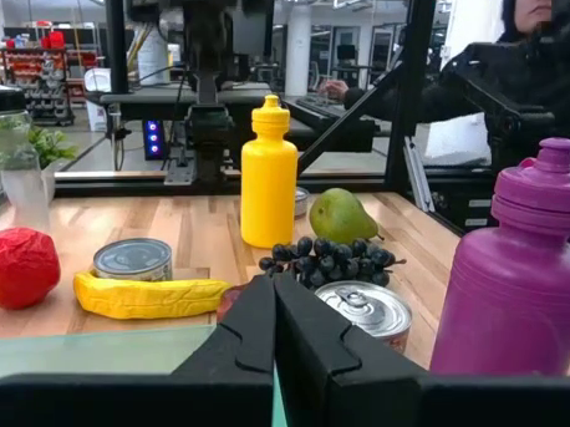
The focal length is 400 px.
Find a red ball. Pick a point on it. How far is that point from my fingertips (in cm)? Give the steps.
Where the fingertips would meet: at (273, 290), depth ~ 11.0 cm
Red ball: at (18, 258), depth ~ 38.0 cm
Ahead = object depth - fingertip depth = 38.0 - 11.0 = 27.0 cm
Right of the fingertips ~ -21.7 cm
Down from the fingertips ~ 1.8 cm
Distance = sqrt(ahead**2 + right**2 + down**2) = sqrt(27.0**2 + (-21.7)**2 + 1.8**2) = 34.7 cm
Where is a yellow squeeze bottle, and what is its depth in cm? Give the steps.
Location: (270, 157)
Edge pixels: (269, 96), (269, 248)
Size in pixels = 248 - 96 = 152 px
Physical size ~ 19.6 cm
Depth = focal length * physical size / size in pixels = 400 * 19.6 / 152 = 51.6 cm
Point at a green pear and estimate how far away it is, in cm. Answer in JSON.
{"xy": [341, 222], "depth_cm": 52.5}
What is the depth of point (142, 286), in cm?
38.6
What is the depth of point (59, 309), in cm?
40.8
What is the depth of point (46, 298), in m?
0.427
